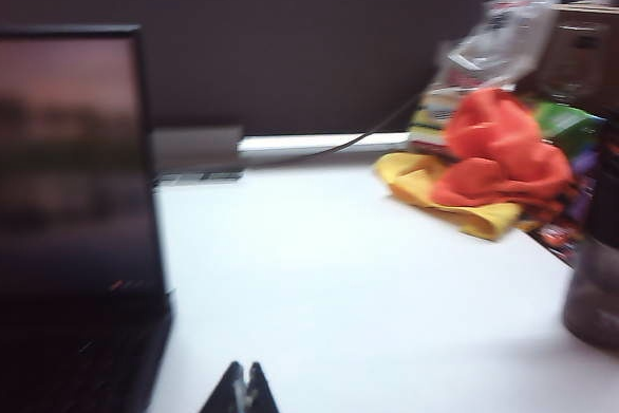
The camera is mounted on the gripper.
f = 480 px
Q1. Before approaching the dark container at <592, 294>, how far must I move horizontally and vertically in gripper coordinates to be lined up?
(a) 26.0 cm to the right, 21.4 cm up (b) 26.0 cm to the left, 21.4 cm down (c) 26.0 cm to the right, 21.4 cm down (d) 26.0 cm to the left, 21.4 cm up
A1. c

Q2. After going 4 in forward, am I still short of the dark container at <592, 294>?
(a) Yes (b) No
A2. a

